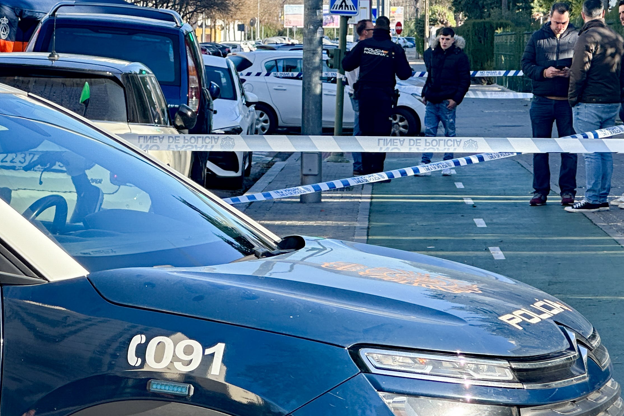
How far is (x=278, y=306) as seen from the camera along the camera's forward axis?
9.79 feet

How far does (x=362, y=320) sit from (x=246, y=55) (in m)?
21.7

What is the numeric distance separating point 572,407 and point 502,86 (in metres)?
49.3

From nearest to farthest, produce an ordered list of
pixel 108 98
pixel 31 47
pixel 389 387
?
pixel 389 387, pixel 108 98, pixel 31 47

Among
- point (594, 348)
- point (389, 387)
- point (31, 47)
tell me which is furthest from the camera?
point (31, 47)

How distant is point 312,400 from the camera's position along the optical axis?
2.80 metres

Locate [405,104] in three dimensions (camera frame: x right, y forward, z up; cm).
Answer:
(157, 2075, 174)

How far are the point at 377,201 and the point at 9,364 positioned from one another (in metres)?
10.8

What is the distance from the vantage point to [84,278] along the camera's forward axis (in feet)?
10.00

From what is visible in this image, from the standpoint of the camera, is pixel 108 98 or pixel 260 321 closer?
pixel 260 321

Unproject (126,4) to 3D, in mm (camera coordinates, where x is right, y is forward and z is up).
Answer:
(-2564, 17064, 2810)

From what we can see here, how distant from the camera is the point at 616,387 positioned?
11.3 feet

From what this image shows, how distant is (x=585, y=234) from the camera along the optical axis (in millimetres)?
11240

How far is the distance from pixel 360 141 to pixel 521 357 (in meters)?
6.15

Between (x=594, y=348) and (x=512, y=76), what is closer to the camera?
(x=594, y=348)

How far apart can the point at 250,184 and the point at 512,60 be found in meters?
35.1

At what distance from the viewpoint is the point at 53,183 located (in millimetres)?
3697

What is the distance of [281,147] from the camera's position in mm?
8906

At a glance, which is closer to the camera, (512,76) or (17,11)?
(17,11)

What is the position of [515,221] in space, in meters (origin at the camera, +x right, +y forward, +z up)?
(1.99, 12.07, -0.13)

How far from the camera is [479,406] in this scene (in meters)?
2.87

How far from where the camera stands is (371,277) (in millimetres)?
3455

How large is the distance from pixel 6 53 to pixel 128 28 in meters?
3.78
